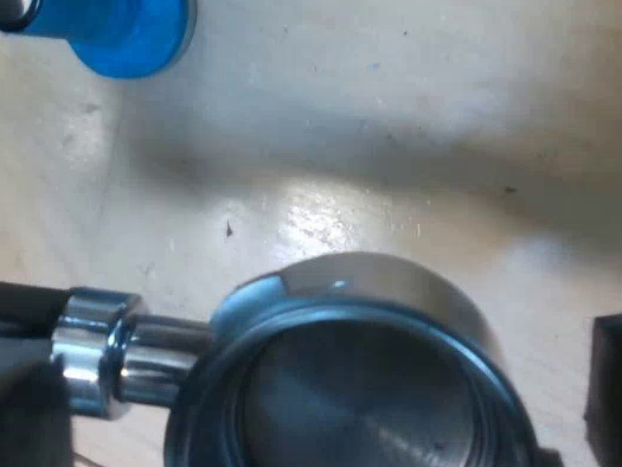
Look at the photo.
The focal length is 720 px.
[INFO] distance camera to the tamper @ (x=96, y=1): 222 millimeters
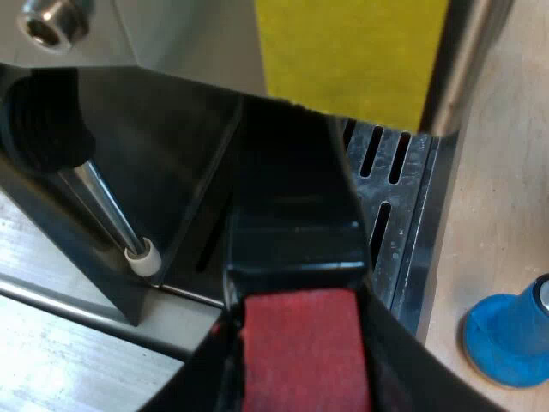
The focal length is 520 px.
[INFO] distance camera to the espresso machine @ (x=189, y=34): 83 millimeters
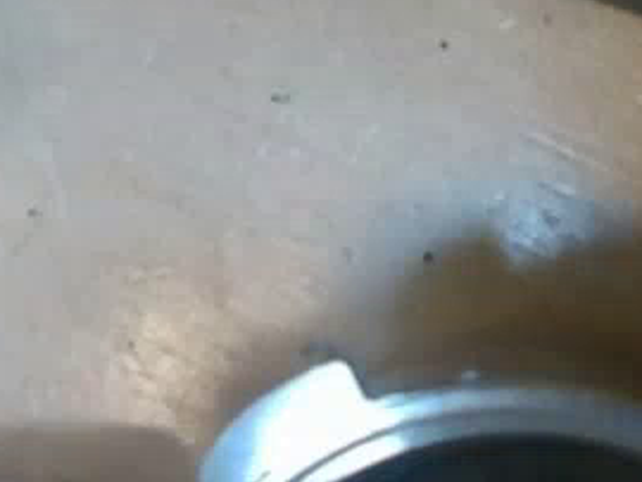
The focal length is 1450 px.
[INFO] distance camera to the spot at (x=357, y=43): 141 millimeters
